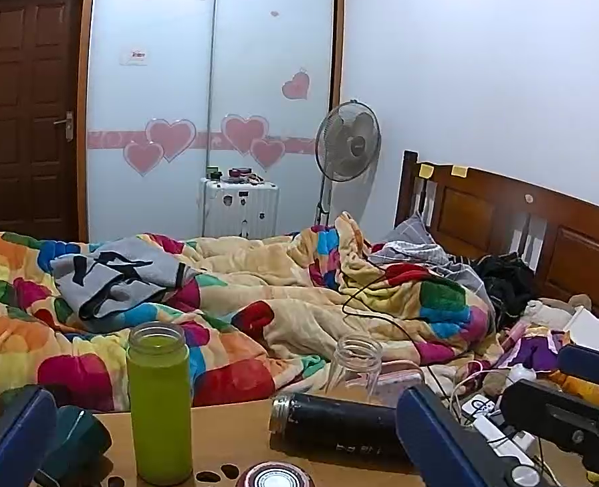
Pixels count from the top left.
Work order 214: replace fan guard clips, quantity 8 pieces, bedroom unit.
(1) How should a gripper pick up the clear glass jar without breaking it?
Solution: Gently, around its sides
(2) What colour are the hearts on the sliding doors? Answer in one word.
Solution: Pink
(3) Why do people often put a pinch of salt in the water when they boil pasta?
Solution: Salt seasons the pasta as it cooks, so it tastes better.
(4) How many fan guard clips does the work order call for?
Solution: 8 pieces
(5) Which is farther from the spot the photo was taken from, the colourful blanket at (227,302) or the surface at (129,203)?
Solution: The surface at (129,203)
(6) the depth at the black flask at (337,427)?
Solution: Around 46 cm
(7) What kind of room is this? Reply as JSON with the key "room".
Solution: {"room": "bedroom"}
